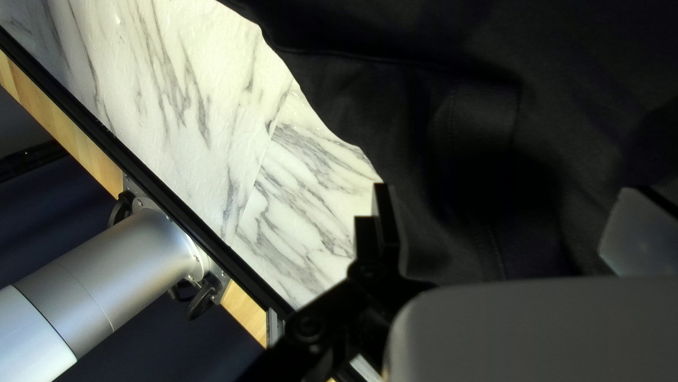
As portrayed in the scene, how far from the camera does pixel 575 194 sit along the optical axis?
16.8cm

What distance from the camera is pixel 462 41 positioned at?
0.541 ft

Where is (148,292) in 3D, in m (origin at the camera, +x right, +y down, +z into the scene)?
(-0.213, 0.102, 0.423)

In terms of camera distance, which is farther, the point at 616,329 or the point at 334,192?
the point at 334,192

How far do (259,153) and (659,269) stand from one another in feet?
0.795

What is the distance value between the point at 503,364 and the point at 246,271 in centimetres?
36.4

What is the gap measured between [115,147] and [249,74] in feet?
0.820

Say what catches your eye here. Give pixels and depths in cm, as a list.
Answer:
- shirt (459, 106): 16.8 cm

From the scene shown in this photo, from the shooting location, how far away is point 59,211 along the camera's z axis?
730 mm

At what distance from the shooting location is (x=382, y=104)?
17.3cm

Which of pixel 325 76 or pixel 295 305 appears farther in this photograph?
pixel 295 305

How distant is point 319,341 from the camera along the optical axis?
90 millimetres

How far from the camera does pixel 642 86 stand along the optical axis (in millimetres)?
138

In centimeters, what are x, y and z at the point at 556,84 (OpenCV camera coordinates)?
(8.6, -4.6, 15.1)

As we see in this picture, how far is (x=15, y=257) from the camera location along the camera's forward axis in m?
0.663

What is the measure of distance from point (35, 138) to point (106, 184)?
34.0 cm

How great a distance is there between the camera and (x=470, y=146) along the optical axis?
0.172 metres

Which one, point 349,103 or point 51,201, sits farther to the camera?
point 51,201
